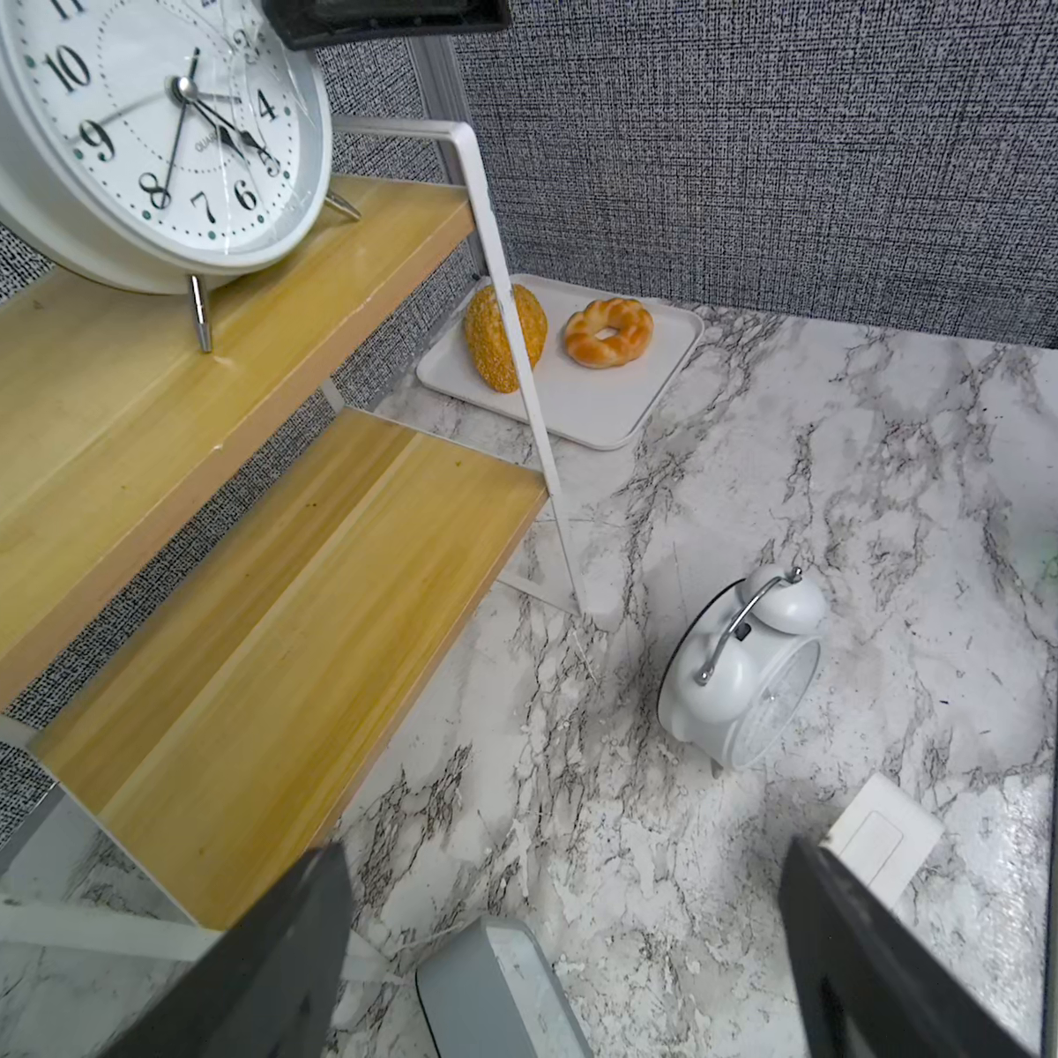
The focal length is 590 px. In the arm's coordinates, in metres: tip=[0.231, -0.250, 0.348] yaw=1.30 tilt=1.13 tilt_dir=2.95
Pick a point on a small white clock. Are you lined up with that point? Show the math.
Small white clock: pixel (132, 122)
Spot straight below the gripper: (645, 983)
Gap right in the image: about -0.125 m
Gap up in the image: about 0.191 m
Image right, in the arm's axes = (cos(yaw), sin(yaw)) = (cos(1.30), sin(1.30)) = (0.267, 0.964)
Image up, in the arm's axes = (-sin(yaw), cos(yaw)) = (-0.964, 0.267)
Move = gap right * image right + gap up * image up = -0.125 * (0.267, 0.964) + 0.191 * (-0.964, 0.267) = (-0.217, -0.070) m
Goal = tip + move = (0.231, -0.250) + (-0.217, -0.070) = (0.014, -0.320) m
Distance to move = sqrt((-0.217)^2 + (-0.070)^2) = 0.228 m
Lined up (within 0.02 m)? 0.228 >= 0.02, so no
